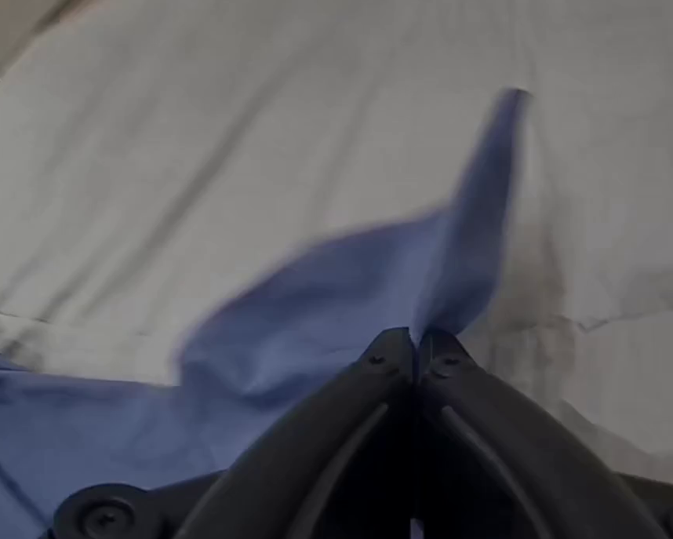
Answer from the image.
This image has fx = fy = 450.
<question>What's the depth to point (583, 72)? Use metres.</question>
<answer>0.247 m.</answer>
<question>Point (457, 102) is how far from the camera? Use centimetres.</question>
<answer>28.3 cm.</answer>
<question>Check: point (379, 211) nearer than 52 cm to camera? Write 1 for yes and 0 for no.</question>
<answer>1</answer>
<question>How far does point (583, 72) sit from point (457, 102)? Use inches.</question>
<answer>3.6 in.</answer>
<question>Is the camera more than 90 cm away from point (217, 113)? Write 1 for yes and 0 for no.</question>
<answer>0</answer>
